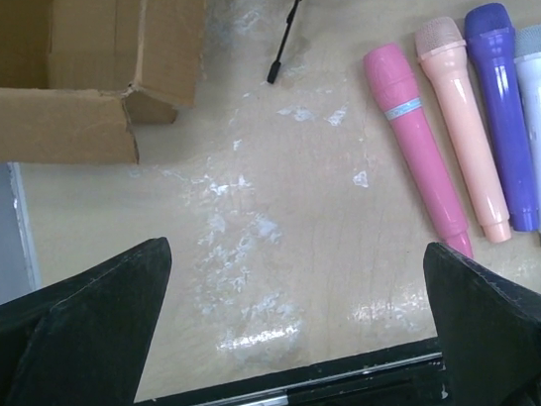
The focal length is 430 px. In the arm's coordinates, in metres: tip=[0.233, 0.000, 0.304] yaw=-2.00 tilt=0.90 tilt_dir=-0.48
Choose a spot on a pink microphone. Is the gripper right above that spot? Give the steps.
Pink microphone: at (389, 73)
Going straight down, the gripper lands at: (290, 217)
Offset right in the picture ≈ 0.093 m
Offset up in the picture ≈ 0.140 m
Picture right, in the arm's axes = (cos(yaw), sin(yaw)) = (cos(-2.00), sin(-2.00)) = (-0.416, -0.909)
Picture up, in the arm's axes = (-sin(yaw), cos(yaw)) = (0.909, -0.416)
Move = offset right * picture right + offset up * picture up = 0.093 * (-0.416, -0.909) + 0.140 * (0.909, -0.416) = (0.089, -0.143) m
Target = tip + move = (0.233, 0.000) + (0.089, -0.143) = (0.322, -0.143) m
Distance to move = sqrt(0.089^2 + (-0.143)^2) = 0.168 m
Lined up (within 0.02 m)? 0.168 >= 0.02, so no
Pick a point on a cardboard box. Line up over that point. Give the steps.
Cardboard box: at (68, 14)
Going straight down, the gripper lands at: (290, 217)
Offset right in the picture ≈ -0.224 m
Offset up in the picture ≈ 0.202 m
Picture right, in the arm's axes = (cos(yaw), sin(yaw)) = (cos(-2.00), sin(-2.00)) = (-0.416, -0.909)
Picture up, in the arm's axes = (-sin(yaw), cos(yaw)) = (0.909, -0.416)
Move = offset right * picture right + offset up * picture up = -0.224 * (-0.416, -0.909) + 0.202 * (0.909, -0.416) = (0.277, 0.120) m
Target = tip + move = (0.233, 0.000) + (0.277, 0.120) = (0.510, 0.120) m
Distance to move = sqrt(0.277^2 + 0.120^2) = 0.302 m
Lined up to begin with (within 0.02 m)? 0.302 >= 0.02, so no
